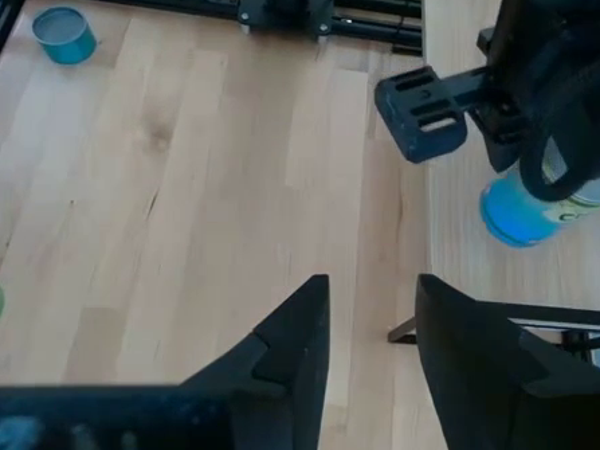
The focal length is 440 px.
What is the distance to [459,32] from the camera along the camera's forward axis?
430 millimetres

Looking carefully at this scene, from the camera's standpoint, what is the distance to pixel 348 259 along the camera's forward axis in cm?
49.3

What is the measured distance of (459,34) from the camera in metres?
0.429

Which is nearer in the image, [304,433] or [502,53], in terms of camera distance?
[304,433]

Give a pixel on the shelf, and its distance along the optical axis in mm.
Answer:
(443,254), 343 mm

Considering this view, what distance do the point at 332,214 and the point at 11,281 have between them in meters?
0.350

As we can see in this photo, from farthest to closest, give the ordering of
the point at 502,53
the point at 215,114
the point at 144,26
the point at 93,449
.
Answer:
the point at 144,26
the point at 215,114
the point at 502,53
the point at 93,449

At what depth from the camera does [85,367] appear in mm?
445

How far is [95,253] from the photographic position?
48.7 centimetres

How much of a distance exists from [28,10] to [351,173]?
1.606 ft

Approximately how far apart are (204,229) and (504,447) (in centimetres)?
45.9

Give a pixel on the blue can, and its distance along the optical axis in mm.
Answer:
(528,211), 311 mm

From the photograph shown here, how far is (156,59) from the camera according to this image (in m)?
0.583

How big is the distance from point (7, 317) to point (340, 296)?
1.126ft

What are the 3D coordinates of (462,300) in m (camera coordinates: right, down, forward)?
(0.034, 0.016, 0.087)

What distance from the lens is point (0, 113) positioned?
21.50 inches

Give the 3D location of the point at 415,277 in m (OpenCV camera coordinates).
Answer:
(0.133, 0.060, 0.487)

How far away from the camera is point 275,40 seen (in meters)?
0.601

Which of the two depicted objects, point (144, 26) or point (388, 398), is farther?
point (144, 26)
